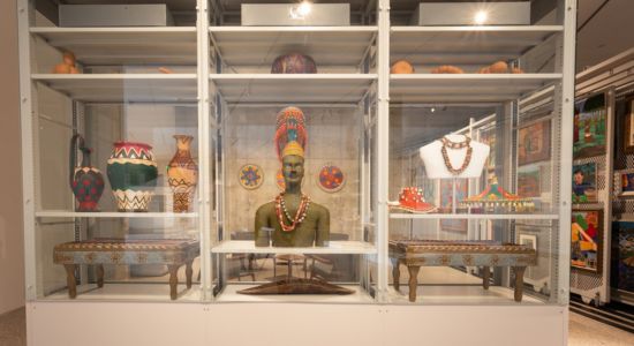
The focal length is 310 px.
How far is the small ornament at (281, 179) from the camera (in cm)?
197.7
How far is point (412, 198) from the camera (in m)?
1.763
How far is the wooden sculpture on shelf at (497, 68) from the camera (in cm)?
177.3
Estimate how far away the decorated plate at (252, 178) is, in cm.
204.3
